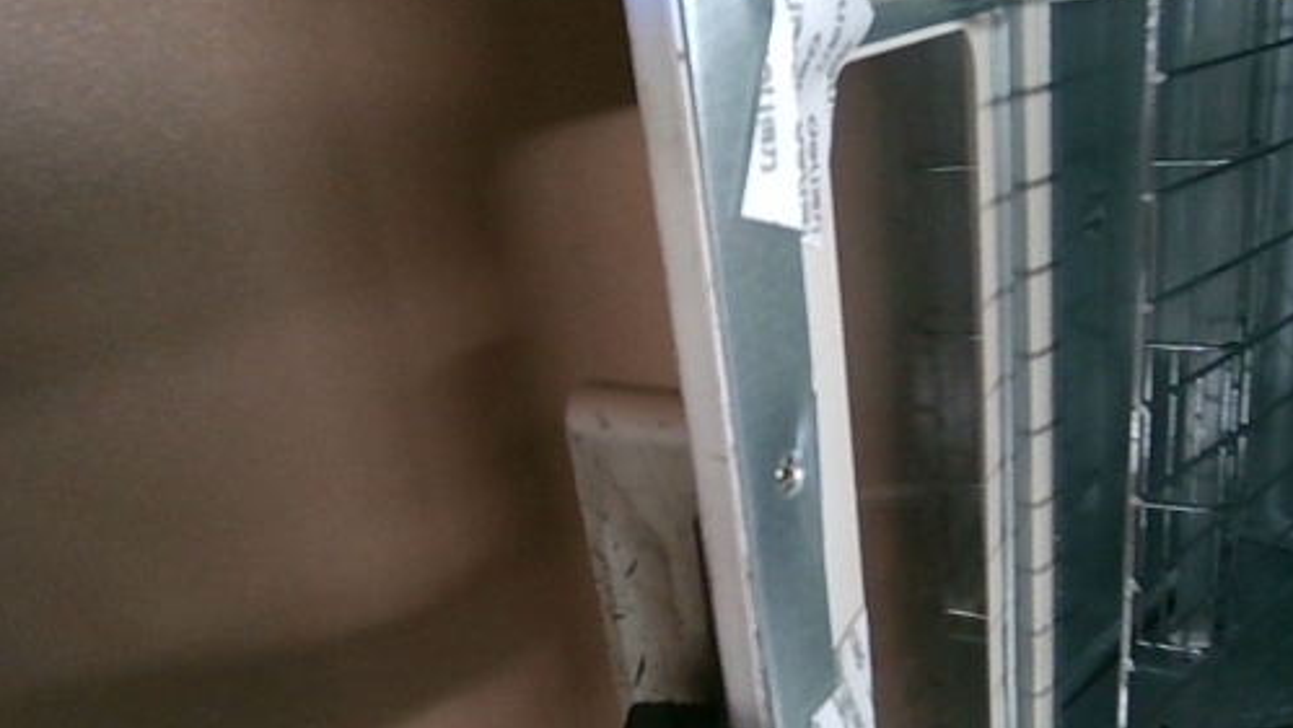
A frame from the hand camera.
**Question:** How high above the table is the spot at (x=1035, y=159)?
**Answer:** Its height is 4.9cm.

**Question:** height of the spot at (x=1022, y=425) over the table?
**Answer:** It's 4.5cm up.

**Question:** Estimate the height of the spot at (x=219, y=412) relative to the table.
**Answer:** Its height is 0.0cm.

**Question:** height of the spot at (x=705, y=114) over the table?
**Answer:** Its height is 10.2cm.

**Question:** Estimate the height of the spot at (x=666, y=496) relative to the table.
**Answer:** It's 8.4cm up.

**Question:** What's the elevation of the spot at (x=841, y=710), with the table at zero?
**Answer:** It's 10.3cm up.

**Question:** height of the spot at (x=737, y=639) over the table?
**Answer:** Its height is 10.2cm.

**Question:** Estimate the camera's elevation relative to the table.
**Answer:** The camera is at 19.3cm.

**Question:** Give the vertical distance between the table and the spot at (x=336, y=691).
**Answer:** It's 0.0cm up.

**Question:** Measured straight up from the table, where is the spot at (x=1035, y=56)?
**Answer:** It's 5.0cm up.

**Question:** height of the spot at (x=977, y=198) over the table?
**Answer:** It's 3.8cm up.

